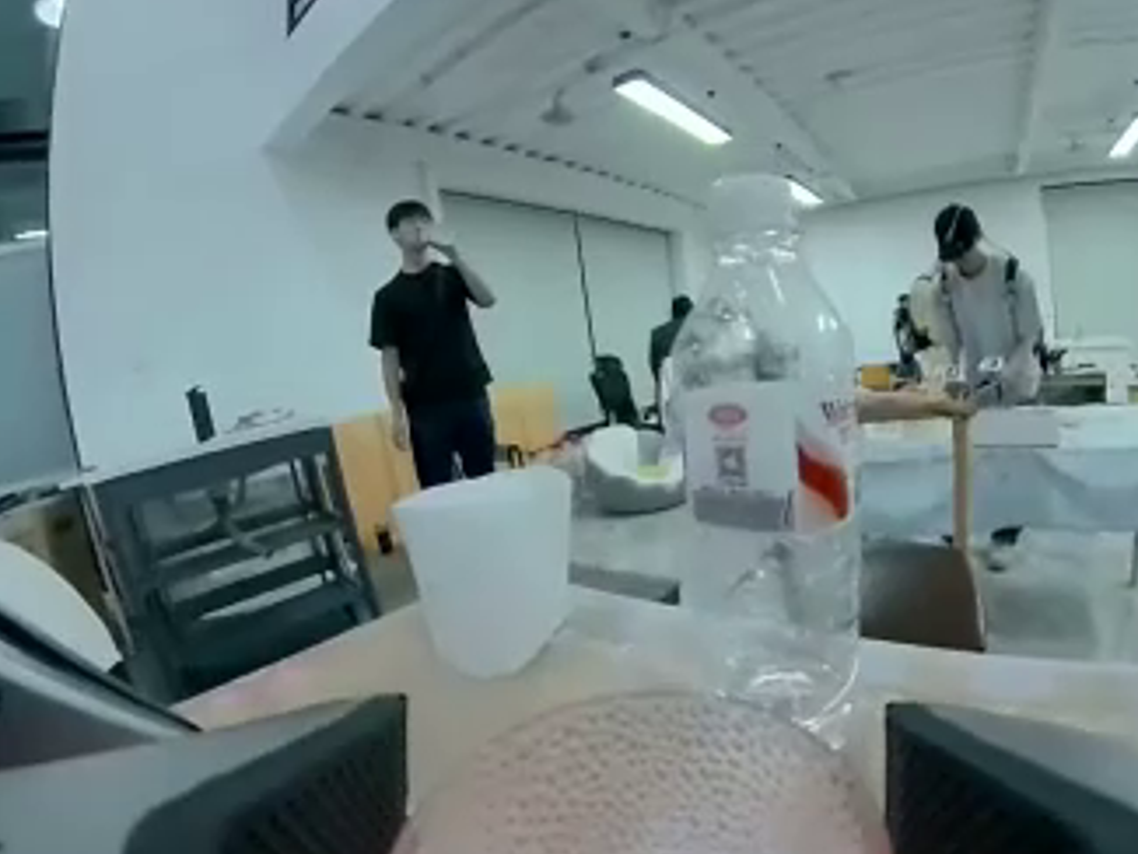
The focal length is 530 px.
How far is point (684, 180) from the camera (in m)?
4.75
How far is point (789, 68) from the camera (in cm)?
289.8
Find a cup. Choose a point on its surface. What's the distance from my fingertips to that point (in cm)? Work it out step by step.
Where the fingertips would meet: pixel (605, 683), depth: about 10.7 cm
Cup: pixel (484, 544), depth: about 28.5 cm
Forward = object depth - fingertip depth = 28.5 - 10.7 = 17.8 cm
Right of the fingertips: about -7.9 cm
Down from the fingertips: about 0.8 cm
Straight-line distance = sqrt(forward^2 + right^2 + down^2) = sqrt(17.8^2 + (-7.9)^2 + 0.8^2) = 19.5 cm
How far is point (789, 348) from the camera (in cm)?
16.1
